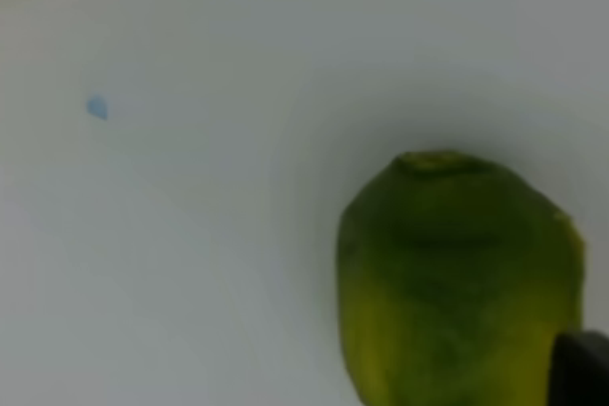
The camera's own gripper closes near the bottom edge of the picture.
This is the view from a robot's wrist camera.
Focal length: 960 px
Give the straight-line distance between the green fruit located at (459, 309) and the tool tip.
a) 0.075 m
b) 0.046 m
c) 0.121 m
d) 0.196 m
=> c
